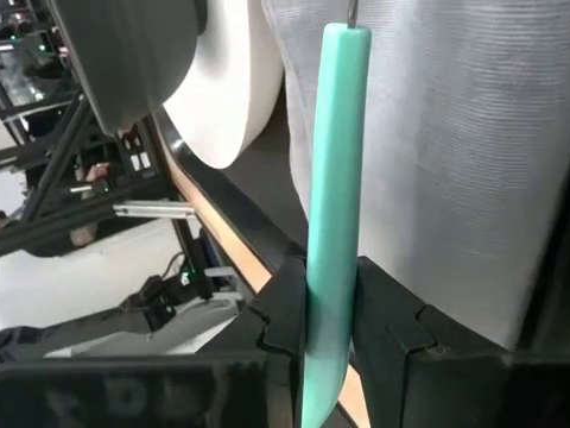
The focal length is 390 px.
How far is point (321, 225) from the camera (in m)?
0.086
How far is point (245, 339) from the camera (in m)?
0.063
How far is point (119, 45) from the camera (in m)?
0.176
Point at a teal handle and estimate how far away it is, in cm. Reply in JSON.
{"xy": [344, 54], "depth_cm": 8.0}
